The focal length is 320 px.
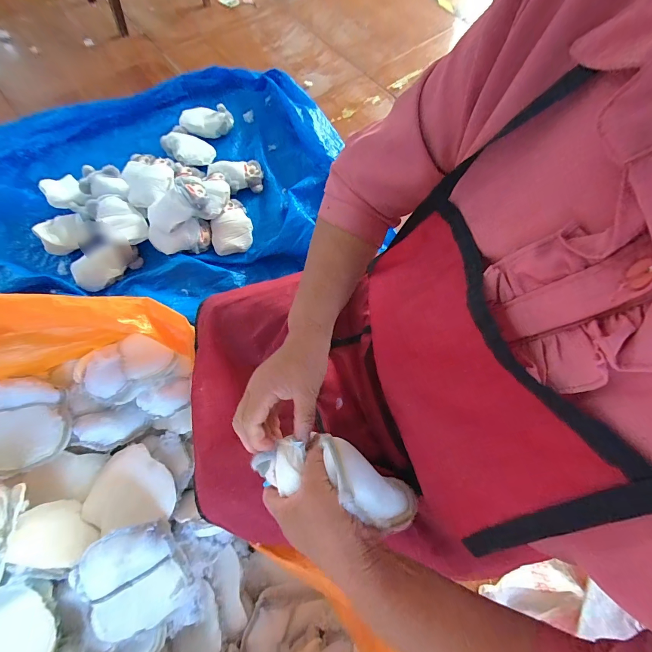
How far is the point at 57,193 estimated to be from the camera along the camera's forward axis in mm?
896

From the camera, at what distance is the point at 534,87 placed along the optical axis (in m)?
0.174

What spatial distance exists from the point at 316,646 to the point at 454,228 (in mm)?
774

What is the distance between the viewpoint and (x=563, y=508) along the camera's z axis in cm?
17.1

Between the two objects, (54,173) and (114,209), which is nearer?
(114,209)

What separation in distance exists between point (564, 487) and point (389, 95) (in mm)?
1489

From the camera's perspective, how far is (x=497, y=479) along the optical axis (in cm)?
20.6

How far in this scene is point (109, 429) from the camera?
61.6 cm

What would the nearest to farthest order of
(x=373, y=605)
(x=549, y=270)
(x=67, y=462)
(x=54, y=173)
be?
(x=549, y=270) → (x=373, y=605) → (x=67, y=462) → (x=54, y=173)

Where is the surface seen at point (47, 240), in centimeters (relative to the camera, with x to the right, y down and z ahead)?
(-78.0, -24.0, 89.2)

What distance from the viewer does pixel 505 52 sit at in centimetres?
18.6

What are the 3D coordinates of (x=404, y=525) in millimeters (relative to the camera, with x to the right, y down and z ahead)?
(76, 194, 310)

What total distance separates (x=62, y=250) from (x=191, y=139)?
0.522 metres

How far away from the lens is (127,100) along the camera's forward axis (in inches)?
40.56

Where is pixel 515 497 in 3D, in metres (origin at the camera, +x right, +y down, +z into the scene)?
(0.115, 0.104, 0.194)

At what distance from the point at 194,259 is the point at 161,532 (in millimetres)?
662

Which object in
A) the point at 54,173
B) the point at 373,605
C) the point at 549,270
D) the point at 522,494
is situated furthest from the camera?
the point at 54,173

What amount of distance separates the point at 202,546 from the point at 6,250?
0.985 metres

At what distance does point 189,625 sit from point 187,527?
0.168 metres

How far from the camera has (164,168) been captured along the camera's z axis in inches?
37.23

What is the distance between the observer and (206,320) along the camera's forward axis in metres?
0.524

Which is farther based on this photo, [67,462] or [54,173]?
[54,173]

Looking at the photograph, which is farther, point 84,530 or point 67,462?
point 67,462
